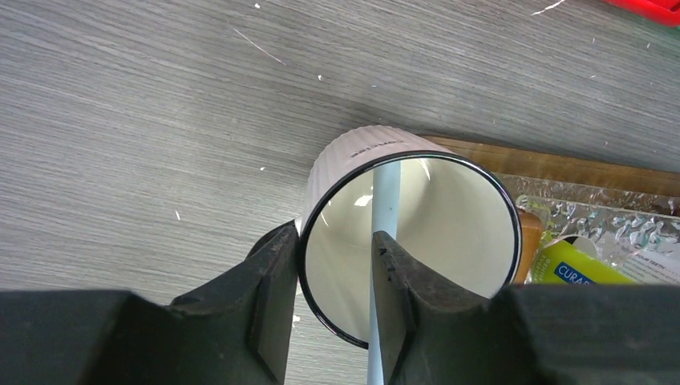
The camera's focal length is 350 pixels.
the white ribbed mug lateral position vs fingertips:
0.063 metres right
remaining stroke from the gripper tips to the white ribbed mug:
0.015 metres
